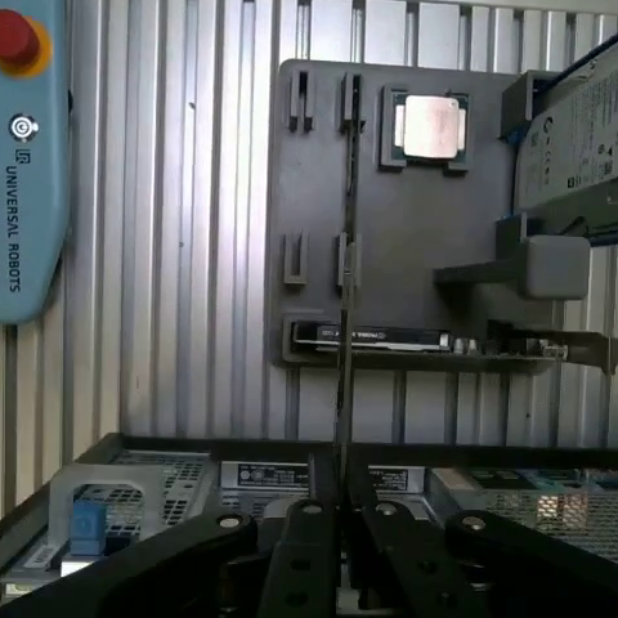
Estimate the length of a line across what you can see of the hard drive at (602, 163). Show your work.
True size: about 9.9 cm
Edge pixels: (601, 234), (606, 48)
Size in pixels = sqrt((606 - 601)^2 + (234 - 48)^2) = 186 px
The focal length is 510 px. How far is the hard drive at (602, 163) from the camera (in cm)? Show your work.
Depth = focal length * true size / size in pixels = 510 * 9.9 / 186 = 27.1 cm
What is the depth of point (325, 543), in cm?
9.3
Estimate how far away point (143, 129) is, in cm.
35.7
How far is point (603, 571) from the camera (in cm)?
8.3
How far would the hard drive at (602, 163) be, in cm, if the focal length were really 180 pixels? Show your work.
Depth = focal length * true size / size in pixels = 180 * 9.9 / 186 = 9.6 cm
